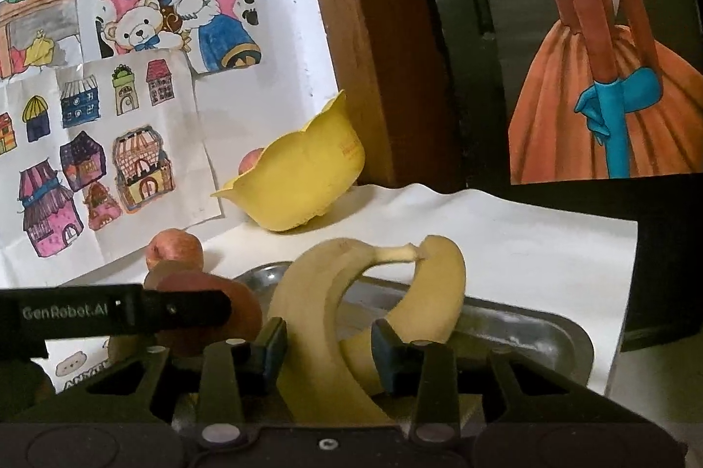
Q1. What would a ruler say the yellow bowl is, lengthwise?
A1. 16.3 cm

Q2. the depth at the tray?
A2. 17.7 cm

